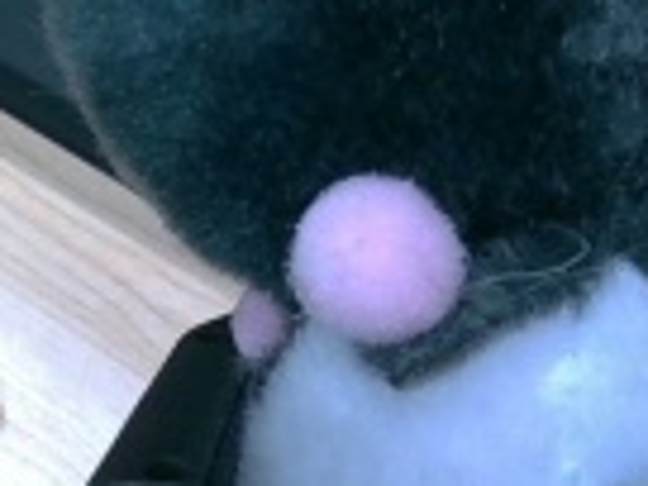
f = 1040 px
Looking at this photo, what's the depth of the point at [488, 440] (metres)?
0.071 metres
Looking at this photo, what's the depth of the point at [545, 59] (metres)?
0.070 metres
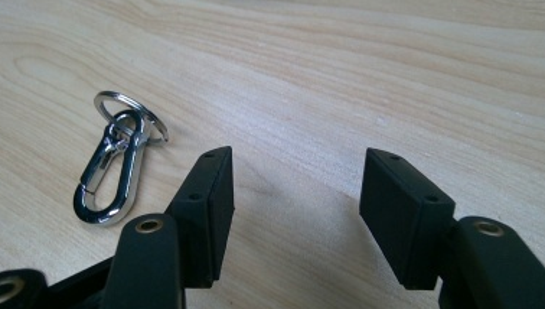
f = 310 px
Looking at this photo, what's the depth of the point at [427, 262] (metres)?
0.073 metres
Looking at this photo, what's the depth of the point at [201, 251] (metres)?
0.071 metres
